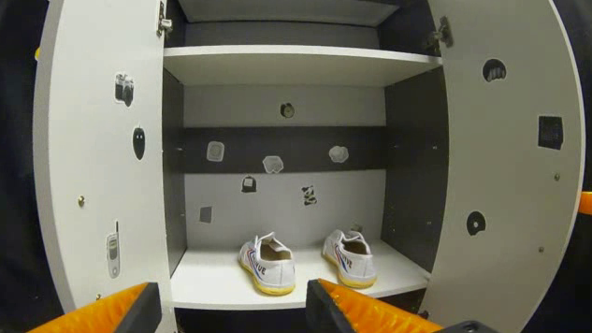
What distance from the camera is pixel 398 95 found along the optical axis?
65.3cm

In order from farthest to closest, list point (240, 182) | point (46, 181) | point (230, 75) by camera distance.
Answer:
point (240, 182) → point (230, 75) → point (46, 181)

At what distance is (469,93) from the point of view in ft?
1.318

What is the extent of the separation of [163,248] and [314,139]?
0.458 m

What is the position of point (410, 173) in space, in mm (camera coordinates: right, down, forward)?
(255, 21, 631)

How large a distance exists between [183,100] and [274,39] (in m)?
0.279

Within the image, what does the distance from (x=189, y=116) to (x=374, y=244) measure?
0.584m

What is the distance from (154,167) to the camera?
36.1cm

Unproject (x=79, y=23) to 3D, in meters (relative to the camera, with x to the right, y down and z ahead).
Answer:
(-0.155, -0.121, 0.154)

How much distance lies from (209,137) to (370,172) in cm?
41.6

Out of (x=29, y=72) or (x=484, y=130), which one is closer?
(x=484, y=130)

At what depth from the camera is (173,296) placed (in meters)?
0.431

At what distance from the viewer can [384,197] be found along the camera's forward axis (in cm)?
76.2

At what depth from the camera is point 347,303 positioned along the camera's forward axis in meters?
0.126

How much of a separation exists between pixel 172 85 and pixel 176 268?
42.5cm

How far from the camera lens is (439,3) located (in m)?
0.416

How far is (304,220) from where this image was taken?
737 millimetres

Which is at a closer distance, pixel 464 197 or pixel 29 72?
pixel 464 197

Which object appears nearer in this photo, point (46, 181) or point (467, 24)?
point (46, 181)

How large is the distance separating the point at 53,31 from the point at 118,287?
25.9 cm

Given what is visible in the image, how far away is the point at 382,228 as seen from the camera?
29.91 inches

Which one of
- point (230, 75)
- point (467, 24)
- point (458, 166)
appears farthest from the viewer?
point (230, 75)

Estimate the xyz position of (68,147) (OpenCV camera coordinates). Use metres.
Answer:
(-0.154, -0.013, 0.161)
